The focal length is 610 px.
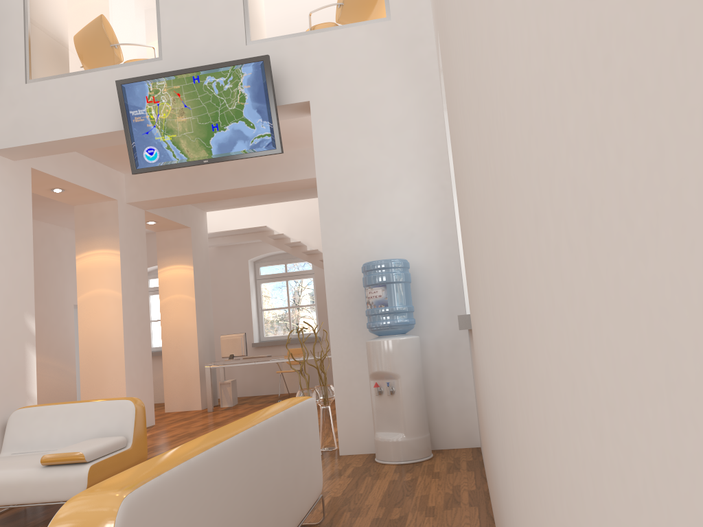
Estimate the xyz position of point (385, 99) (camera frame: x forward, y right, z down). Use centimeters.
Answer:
(515, 29, -139)

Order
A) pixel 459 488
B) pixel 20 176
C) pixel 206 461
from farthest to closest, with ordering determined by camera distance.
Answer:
1. pixel 20 176
2. pixel 459 488
3. pixel 206 461

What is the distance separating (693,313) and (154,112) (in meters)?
5.60

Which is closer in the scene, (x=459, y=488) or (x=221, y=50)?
(x=459, y=488)

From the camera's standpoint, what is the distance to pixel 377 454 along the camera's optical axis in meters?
4.49

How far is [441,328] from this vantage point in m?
4.87

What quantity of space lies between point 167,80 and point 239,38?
29.9 inches

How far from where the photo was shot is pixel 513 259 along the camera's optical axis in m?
0.68

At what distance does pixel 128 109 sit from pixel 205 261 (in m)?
5.47

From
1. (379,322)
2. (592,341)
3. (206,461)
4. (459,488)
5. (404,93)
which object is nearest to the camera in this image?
(592,341)

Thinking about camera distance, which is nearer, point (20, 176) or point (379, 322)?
point (379, 322)

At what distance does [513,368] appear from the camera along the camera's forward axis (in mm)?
857

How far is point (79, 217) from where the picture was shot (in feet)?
26.4

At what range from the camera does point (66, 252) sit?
1107 cm

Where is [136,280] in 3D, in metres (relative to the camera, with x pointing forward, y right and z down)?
(8.24, -2.90, 0.23)

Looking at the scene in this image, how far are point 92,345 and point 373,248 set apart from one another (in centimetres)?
464

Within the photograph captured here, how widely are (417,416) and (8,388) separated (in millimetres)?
3911

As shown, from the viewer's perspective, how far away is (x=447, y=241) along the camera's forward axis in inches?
194

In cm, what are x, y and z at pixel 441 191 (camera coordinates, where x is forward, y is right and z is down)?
(499, 73, -59)

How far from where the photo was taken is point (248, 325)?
38.7 feet

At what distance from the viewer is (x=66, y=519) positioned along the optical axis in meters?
1.23

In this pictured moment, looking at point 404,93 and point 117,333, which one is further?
point 117,333

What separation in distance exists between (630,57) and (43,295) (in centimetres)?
1145
